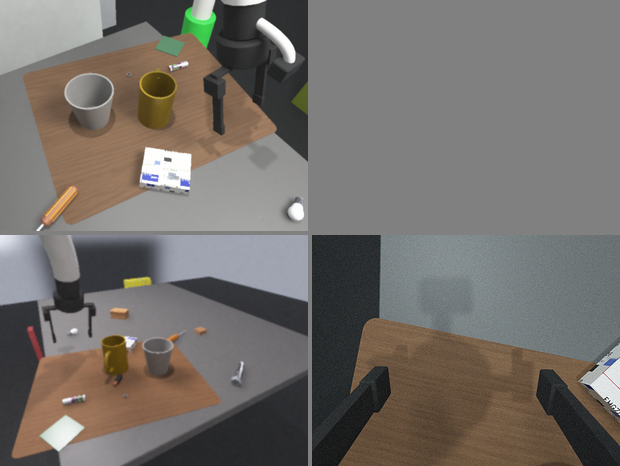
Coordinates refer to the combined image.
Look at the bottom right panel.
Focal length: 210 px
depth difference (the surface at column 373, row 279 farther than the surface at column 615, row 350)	98.9 centimeters.
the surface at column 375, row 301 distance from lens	117.5 centimeters.
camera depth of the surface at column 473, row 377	20.3 centimeters.
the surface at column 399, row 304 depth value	20.9 centimeters.
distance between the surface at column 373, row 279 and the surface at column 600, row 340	123.8 centimeters.
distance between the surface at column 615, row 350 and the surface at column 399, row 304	20.7 centimeters.
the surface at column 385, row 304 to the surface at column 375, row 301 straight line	108.1 centimeters.
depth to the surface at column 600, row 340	19.4 centimeters.
